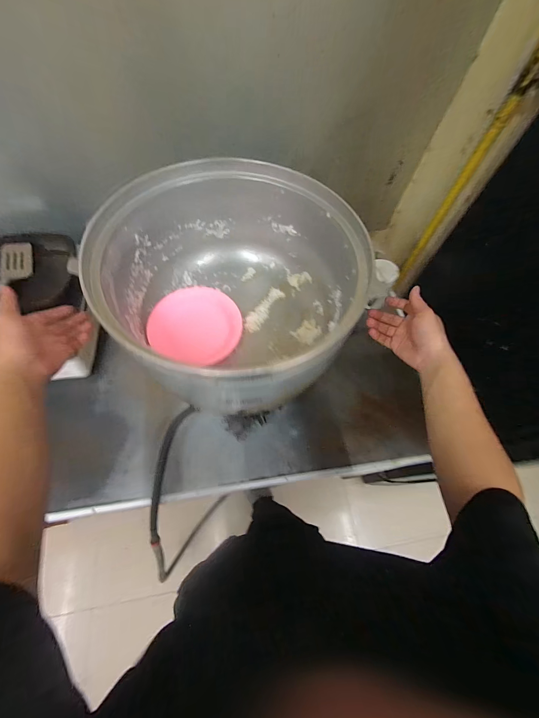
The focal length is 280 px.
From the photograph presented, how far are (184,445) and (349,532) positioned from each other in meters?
0.44

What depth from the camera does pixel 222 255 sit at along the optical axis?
0.70 meters

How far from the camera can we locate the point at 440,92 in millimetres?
684

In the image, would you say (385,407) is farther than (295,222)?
Yes

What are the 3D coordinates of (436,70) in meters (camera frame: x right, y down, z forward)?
(0.391, -0.674, 0.656)

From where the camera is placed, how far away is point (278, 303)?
2.255 ft

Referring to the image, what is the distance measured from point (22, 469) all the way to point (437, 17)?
1094mm

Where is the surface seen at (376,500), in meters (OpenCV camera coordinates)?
(0.253, 0.337, 0.666)

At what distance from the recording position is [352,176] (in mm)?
891

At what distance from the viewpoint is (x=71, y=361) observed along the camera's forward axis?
69.2cm

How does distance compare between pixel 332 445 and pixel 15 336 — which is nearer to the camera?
pixel 15 336

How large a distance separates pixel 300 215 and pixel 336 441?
1.863 feet

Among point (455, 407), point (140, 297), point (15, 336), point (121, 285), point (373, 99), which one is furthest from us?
point (373, 99)

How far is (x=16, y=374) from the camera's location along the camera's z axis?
357mm

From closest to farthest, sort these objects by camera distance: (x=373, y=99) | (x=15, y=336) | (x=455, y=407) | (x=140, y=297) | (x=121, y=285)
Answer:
1. (x=15, y=336)
2. (x=455, y=407)
3. (x=121, y=285)
4. (x=140, y=297)
5. (x=373, y=99)

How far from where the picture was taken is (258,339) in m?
0.64

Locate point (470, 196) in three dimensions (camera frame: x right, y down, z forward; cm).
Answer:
(47.7, -38.5, 66.4)

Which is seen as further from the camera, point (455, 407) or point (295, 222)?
point (295, 222)

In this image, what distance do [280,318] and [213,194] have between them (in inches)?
12.09

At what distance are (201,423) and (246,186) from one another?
56.1 cm

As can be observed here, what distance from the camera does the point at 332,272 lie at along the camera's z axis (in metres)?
0.61

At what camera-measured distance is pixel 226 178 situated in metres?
0.59

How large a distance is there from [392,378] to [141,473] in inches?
27.70
